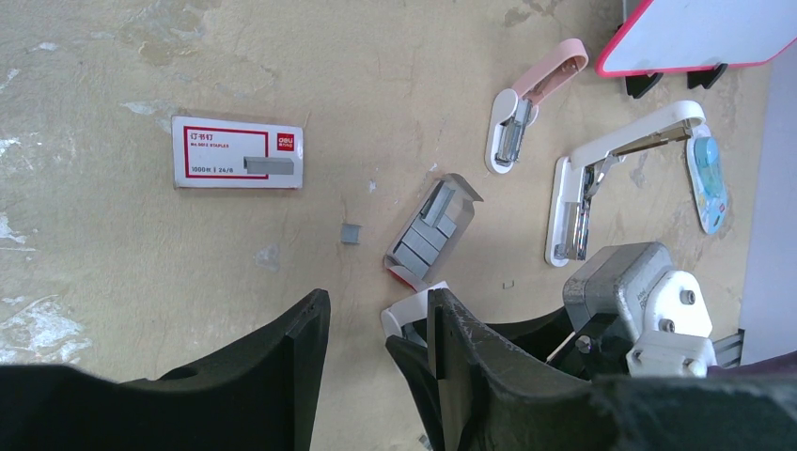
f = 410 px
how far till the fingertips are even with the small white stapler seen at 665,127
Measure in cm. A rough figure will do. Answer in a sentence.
Depth-wise, along the approach, the small white stapler seen at 665,127 lies in front of the fingers by 18 cm.
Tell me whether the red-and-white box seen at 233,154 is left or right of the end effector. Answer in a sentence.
To reach the red-and-white box, the hand has to go left.
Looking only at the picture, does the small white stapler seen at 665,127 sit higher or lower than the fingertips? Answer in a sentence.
The small white stapler seen at 665,127 is higher in the picture.
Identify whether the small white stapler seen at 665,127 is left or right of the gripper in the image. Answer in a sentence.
To bring the tool in line with the small white stapler seen at 665,127, nudge it right.
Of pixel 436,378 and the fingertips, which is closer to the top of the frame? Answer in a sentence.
The fingertips are closer to the top edge than pixel 436,378.
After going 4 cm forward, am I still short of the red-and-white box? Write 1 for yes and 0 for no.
1
